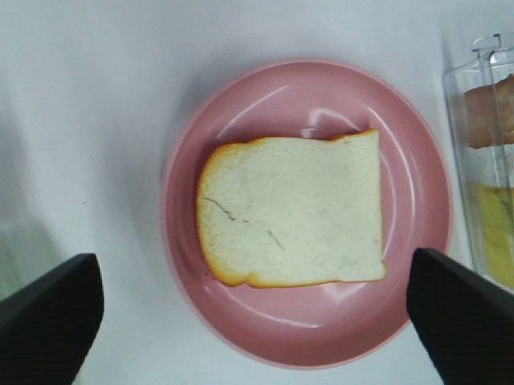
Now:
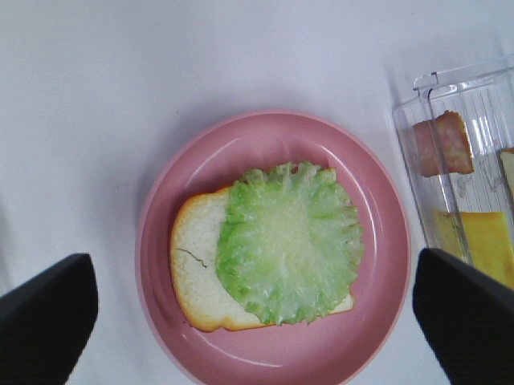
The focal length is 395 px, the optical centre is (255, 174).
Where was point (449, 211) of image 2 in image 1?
[498, 186]
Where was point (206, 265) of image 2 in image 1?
[233, 218]
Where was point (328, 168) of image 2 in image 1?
[369, 129]
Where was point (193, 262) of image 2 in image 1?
[220, 213]
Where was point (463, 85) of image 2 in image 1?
out of view
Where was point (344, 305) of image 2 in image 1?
[375, 273]
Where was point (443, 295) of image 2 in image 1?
on the gripper
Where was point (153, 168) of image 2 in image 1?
[185, 113]
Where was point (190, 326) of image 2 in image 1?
[213, 278]
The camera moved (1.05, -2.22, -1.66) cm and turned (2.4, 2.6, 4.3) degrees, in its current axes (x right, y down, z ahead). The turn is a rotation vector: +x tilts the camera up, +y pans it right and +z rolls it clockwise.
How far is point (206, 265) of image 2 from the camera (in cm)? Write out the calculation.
In image 1: (233, 218)
Lens distortion: small
Corrected for the turn = (233, 218) rotated by (-2.4, -2.6, -4.3) degrees = (219, 237)
Disparity in y = 237 - 265 = -28 px
Pixels from centre = 237 - 174 = 63 px
Depth = (focal length × move down - pixels from centre × move ahead) / disparity = (395 × (-2.22) - 63 × (-1.66)) / (-28) = (-876.9 - (-104.58)) / (-28) = -772.32 / (-28) = 27.6 cm
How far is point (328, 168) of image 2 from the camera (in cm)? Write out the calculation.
In image 1: (369, 129)
Lens distortion: small
Corrected for the turn = (369, 129) rotated by (-2.4, -2.6, -4.3) degrees = (346, 138)
Disparity in y = 138 - 168 = -30 px
Pixels from centre = 138 - 174 = -36 px
Depth = (focal length × move down - pixels from centre × move ahead) / disparity = (395 × (-2.22) - (-36) × (-1.66)) / (-30) = (-876.9 - 59.76) / (-30) = -936.66 / (-30) = 31.2 cm
